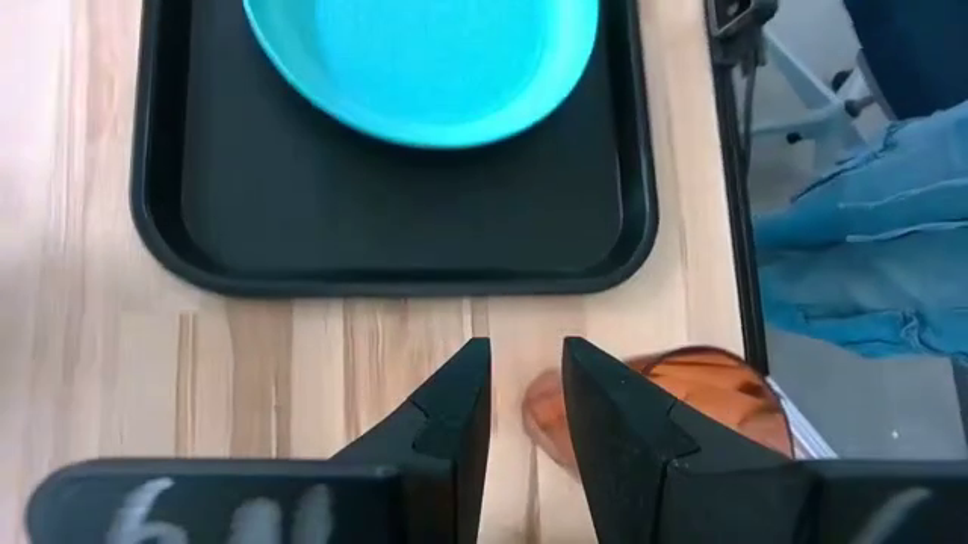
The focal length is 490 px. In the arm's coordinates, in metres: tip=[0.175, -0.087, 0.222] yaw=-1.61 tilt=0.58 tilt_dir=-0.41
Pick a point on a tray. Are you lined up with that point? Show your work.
Tray: at (288, 209)
Going straight down, the gripper lands at: (423, 368)
Error right in the picture ≈ -0.095 m
Error up in the picture ≈ 0.107 m
Picture right, in the arm's axes = (cos(yaw), sin(yaw)) = (cos(-1.61), sin(-1.61)) = (-0.039, -0.999)
Picture up, in the arm's axes = (-sin(yaw), cos(yaw)) = (0.999, -0.039)
Move = error right * picture right + error up * picture up = -0.095 * (-0.039, -0.999) + 0.107 * (0.999, -0.039) = (0.111, 0.091) m
Goal = tip + move = (0.175, -0.087) + (0.111, 0.091) = (0.286, 0.004) m
Distance to move = sqrt(0.111^2 + 0.091^2) = 0.144 m
Lined up (within 0.02 m)? 0.144 >= 0.02, so no
